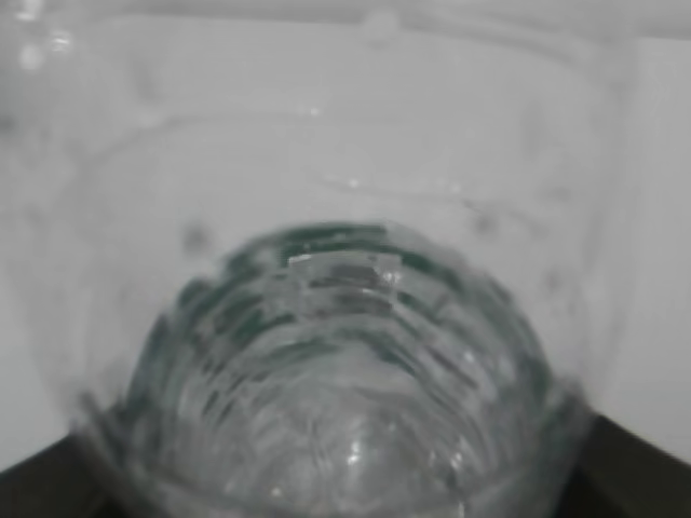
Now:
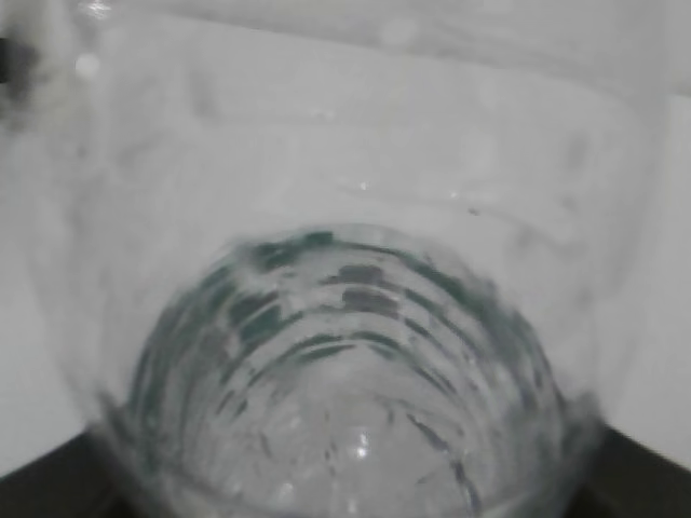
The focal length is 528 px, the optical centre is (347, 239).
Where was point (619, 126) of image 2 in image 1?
[624, 80]
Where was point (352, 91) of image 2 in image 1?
[279, 71]
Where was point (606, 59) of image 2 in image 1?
out of view
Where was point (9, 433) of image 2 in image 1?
out of view
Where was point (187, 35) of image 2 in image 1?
[75, 25]
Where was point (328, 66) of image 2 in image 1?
[249, 44]
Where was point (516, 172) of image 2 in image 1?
[500, 155]
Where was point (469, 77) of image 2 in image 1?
[426, 39]
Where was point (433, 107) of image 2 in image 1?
[383, 81]
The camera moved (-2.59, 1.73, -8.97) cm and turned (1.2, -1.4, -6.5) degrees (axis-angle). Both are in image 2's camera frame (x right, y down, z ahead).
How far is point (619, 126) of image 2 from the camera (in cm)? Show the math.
Same point in image 1: (624, 80)
Lens distortion: small
With the camera's turn undone = (624, 80) rotated by (-1.2, 1.4, 6.5) degrees = (655, 123)
Shift in x = 655 − 619 = 36 px
Pixels from centre = 655 − 347 = 308 px
Depth = (focal length × move right − pixels from centre × move ahead) ÷ shift = (528 × (-2.59) − 308 × (-8.97)) ÷ 36 = (-1367.52 − (-2762.76)) ÷ 36 = 1395.24 ÷ 36 = 38.8 cm
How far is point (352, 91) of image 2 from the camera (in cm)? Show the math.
Same point in image 1: (279, 71)
Lens distortion: small
With the camera's turn undone = (279, 71) rotated by (-1.2, 1.4, 6.5) degrees = (311, 78)
Shift in x = 311 − 352 = -41 px
Pixels from centre = 311 − 347 = -36 px
Depth = (focal length × move right − pixels from centre × move ahead) ÷ shift = (528 × (-2.59) − (-36) × (-8.97)) ÷ (-41) = (-1367.52 − 322.92) ÷ (-41) = -1690.44 ÷ (-41) = 41.2 cm
